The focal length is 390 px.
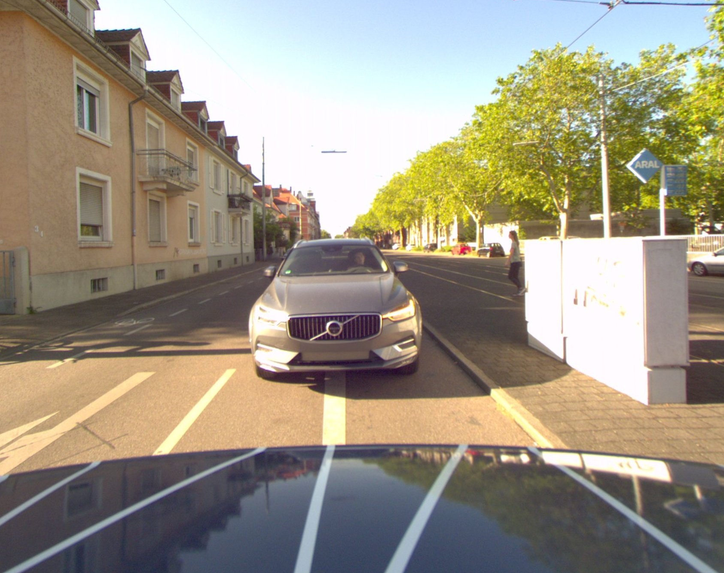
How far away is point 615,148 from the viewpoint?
30872 mm

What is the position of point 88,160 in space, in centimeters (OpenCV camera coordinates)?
(-815, -371, 1065)

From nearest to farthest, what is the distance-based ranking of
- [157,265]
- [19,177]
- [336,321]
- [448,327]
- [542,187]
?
[336,321]
[448,327]
[19,177]
[157,265]
[542,187]

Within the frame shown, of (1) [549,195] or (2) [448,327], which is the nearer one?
(2) [448,327]

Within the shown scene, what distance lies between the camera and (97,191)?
11460 millimetres

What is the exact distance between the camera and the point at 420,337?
4.40 metres

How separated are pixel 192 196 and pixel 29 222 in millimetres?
10813

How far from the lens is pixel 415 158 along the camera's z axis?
60.0 m

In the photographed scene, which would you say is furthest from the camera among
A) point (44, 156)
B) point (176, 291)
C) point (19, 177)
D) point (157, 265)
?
point (157, 265)

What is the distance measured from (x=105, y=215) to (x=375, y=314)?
11602 millimetres

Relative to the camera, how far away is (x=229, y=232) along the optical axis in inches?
1017

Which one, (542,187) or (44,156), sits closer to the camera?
(44,156)

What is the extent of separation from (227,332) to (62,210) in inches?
249

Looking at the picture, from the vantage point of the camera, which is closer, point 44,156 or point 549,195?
point 44,156

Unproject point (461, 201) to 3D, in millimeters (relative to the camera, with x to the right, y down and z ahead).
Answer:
(12760, -11207, 51882)

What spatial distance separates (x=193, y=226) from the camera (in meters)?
19.9

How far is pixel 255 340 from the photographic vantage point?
401 centimetres

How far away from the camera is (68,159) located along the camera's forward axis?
9.85 metres

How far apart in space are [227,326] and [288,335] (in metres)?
5.24

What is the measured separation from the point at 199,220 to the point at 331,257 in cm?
1682

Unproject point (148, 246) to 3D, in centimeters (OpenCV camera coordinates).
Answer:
(-833, -153, 1436)

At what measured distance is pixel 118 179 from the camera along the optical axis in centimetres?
1225

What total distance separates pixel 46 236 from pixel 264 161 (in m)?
30.0
